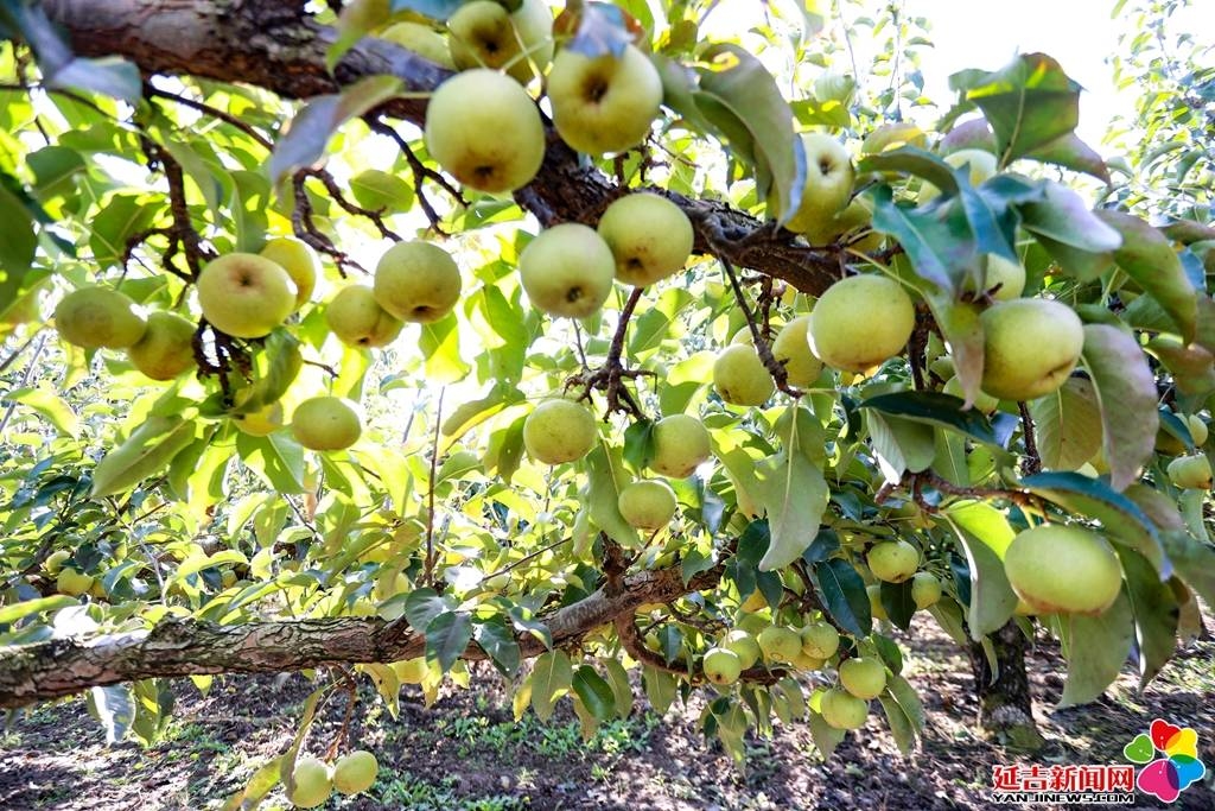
Operator: narrower than 9 cm, the tree trunk @ (1005, 691)? Return JSON.
Robot: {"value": false}
Operator: Determine the physical width of the twig @ (431, 488). (Unit: cm) Return JSON.
Robot: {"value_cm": 0.6}
Operator: Is the green pear @ (485, 132) more than 4 cm wide, edge to edge? Return JSON.
Robot: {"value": true}
Operator: Check the length of the twig @ (431, 488). (Unit: cm) Return JSON.
Robot: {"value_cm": 23.6}
Operator: From the image, estimate how long the small unripe pear @ (99, 318) really is. (Unit: cm) Return JSON.
Robot: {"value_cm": 6.7}
